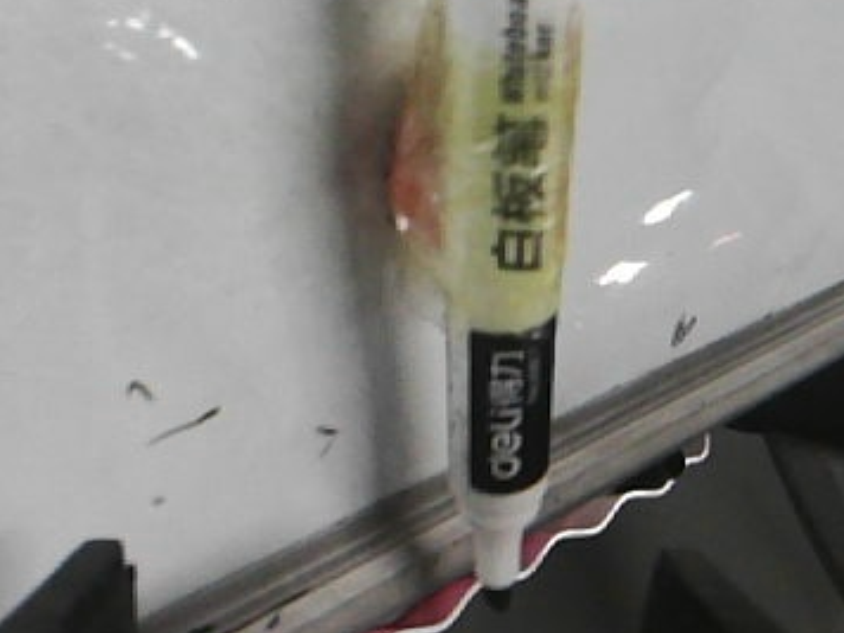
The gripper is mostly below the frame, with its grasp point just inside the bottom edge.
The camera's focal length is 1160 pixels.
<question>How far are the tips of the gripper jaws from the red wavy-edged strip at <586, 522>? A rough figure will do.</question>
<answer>128 millimeters</answer>
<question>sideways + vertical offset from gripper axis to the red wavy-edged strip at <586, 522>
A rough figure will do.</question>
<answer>40 millimeters right and 54 millimeters down</answer>
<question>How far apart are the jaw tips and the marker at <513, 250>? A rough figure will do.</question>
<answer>69 millimeters</answer>
